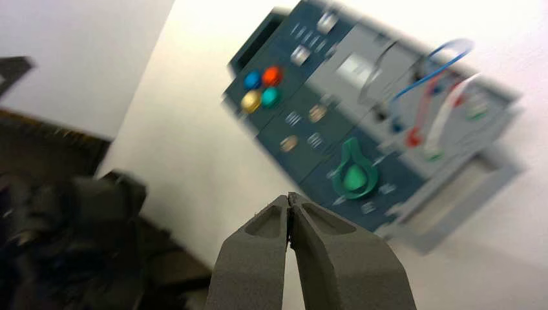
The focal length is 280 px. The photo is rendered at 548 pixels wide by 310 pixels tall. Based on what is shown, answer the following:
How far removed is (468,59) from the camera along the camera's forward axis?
0.363 meters

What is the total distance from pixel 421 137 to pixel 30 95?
775mm

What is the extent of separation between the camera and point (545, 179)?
0.976 ft

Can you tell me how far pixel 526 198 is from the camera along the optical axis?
301 mm

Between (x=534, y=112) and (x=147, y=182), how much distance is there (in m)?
0.686

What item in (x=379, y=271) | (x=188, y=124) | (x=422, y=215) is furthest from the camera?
(x=188, y=124)

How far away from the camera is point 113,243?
0.438m

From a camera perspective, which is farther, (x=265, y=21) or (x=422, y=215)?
(x=265, y=21)

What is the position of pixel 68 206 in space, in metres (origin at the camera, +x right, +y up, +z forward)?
(-0.297, -0.079, 0.396)

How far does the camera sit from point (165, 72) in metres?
0.707

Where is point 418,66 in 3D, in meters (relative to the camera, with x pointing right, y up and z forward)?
(0.165, 0.099, 0.309)

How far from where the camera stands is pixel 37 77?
600 millimetres

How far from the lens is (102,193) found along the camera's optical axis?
422 mm

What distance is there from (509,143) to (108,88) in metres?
0.822

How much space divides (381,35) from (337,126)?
12.7 cm

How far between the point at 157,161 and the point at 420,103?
1.806 ft

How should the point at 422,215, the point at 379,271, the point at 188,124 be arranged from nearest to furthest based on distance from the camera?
the point at 379,271
the point at 422,215
the point at 188,124

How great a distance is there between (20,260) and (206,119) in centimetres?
36.7

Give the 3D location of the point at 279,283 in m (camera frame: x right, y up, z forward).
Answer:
(0.002, -0.033, 0.070)

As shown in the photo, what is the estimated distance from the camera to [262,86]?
0.419 metres

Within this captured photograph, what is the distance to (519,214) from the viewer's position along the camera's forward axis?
30.1 centimetres

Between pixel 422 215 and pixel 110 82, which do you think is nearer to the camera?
pixel 422 215
